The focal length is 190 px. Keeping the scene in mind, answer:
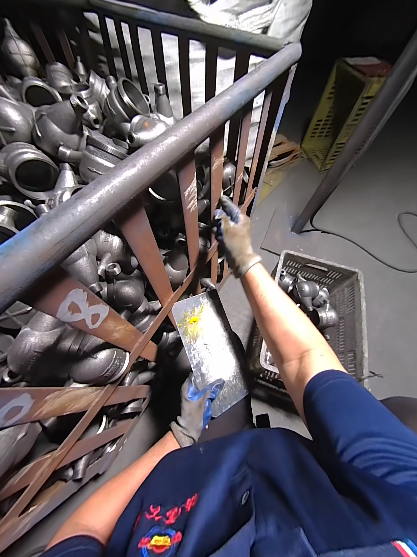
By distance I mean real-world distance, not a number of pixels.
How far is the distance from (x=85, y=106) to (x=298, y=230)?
1.06 metres

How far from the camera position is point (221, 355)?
418mm

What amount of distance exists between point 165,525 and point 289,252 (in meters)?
0.80

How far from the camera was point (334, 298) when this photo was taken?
863 millimetres

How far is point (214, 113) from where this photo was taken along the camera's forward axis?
247 mm

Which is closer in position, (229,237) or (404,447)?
(404,447)

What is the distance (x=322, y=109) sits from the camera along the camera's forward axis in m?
1.39

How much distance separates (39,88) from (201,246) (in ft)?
1.87

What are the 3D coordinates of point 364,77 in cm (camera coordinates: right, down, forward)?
(83.0, -106.7, 102.5)

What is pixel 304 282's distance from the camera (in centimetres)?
81.6

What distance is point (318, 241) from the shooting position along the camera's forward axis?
1.12 meters

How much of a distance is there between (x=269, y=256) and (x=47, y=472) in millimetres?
1087

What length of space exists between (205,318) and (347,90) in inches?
72.00

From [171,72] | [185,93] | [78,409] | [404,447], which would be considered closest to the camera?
[404,447]

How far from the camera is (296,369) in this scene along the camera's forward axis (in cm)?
29.4

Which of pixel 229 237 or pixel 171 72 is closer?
pixel 229 237

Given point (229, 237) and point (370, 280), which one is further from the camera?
point (370, 280)

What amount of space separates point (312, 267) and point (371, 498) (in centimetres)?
79.1

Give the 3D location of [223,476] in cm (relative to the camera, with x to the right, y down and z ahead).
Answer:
(1.8, 23.2, 22.7)

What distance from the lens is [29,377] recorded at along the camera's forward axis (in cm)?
29.3

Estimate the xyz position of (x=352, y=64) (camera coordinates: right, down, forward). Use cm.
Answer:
(80.9, -120.0, 108.3)

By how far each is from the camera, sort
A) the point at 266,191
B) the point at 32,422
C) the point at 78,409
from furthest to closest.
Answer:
the point at 266,191 → the point at 78,409 → the point at 32,422

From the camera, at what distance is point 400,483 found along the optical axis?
0.470ft
